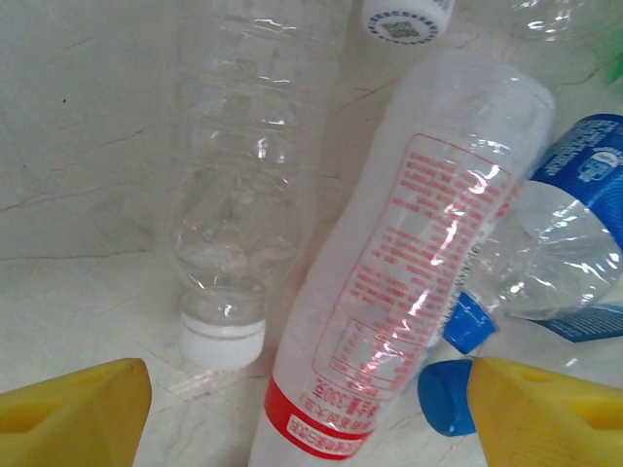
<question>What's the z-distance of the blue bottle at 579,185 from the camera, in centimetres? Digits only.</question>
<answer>14.7</answer>
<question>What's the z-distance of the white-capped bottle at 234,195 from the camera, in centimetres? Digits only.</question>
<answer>15.5</answer>
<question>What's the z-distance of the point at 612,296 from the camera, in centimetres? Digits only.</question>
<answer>22.4</answer>
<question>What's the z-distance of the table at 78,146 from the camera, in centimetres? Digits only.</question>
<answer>13.7</answer>
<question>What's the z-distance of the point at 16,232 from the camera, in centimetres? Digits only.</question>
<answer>13.5</answer>
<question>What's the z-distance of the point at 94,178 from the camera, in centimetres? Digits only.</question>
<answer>14.0</answer>
